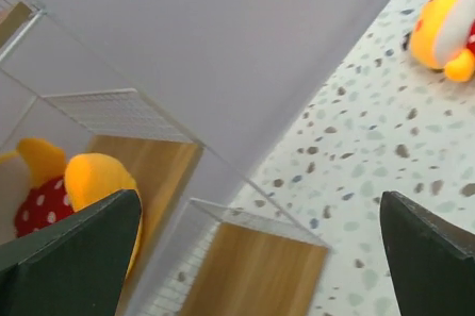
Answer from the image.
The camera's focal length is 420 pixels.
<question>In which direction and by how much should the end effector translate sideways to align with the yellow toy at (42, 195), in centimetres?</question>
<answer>Left: 16.8 cm.</answer>
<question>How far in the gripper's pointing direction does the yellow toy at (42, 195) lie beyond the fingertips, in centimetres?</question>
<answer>8.9 cm.</answer>
